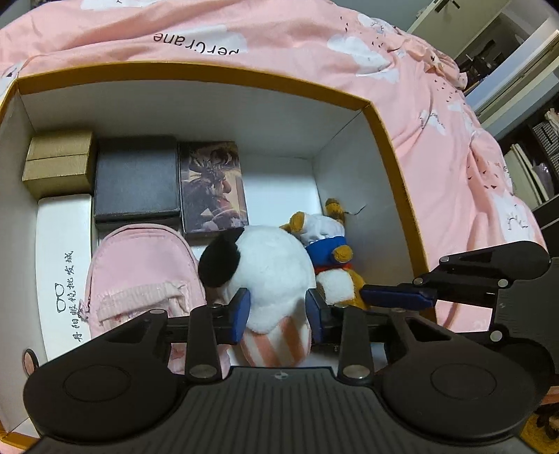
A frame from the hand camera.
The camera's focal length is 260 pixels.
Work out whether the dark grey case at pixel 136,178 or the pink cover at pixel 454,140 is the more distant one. The pink cover.
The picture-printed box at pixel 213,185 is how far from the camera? 8.6 in.
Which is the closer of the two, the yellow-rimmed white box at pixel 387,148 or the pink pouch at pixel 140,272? The pink pouch.
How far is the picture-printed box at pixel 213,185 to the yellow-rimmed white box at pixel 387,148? 6.1 in.
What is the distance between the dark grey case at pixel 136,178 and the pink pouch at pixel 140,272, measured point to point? 3.2 in.
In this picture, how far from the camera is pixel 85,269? 5.9 in.
